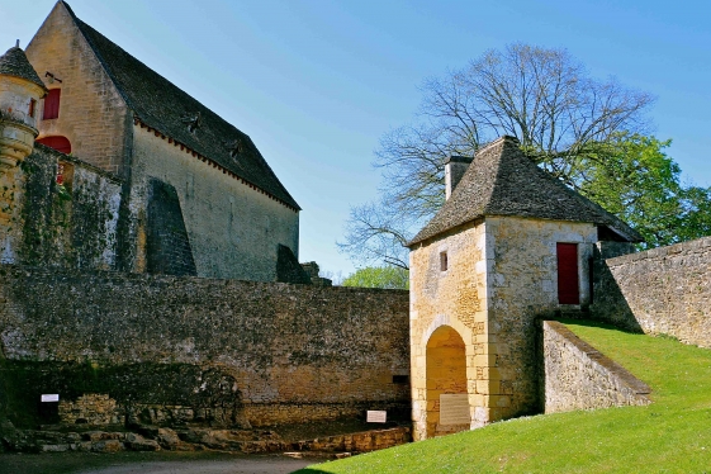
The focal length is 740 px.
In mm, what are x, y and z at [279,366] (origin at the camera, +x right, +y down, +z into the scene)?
(-1914, 3265, 18741)

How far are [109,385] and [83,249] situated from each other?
4.39 m

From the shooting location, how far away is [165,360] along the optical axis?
1748cm

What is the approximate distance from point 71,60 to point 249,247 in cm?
988

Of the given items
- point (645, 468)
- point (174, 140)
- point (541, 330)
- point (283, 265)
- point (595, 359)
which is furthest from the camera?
point (283, 265)

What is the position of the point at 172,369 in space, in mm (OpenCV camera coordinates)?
(-4289, 3109, 17485)

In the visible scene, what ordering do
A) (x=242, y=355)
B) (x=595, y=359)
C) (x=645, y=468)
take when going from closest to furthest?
1. (x=645, y=468)
2. (x=595, y=359)
3. (x=242, y=355)

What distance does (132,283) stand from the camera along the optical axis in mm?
17491

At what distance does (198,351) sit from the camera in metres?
17.9

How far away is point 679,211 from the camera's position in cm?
2507

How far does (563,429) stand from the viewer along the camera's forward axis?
10260 millimetres

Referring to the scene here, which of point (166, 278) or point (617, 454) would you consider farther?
point (166, 278)

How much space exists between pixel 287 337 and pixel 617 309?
26.4 feet

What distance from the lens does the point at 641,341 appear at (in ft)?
45.2

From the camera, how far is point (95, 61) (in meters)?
23.5

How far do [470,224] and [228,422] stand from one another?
7385mm

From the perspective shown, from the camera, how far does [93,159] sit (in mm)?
22529

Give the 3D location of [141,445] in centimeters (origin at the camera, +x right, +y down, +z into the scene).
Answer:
(-455, 443, 1584)

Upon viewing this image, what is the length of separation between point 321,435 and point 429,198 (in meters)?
12.7

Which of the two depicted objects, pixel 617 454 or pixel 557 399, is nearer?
pixel 617 454

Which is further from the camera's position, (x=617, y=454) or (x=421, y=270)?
(x=421, y=270)

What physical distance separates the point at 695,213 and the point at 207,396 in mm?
17301

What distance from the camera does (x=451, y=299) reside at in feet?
56.3
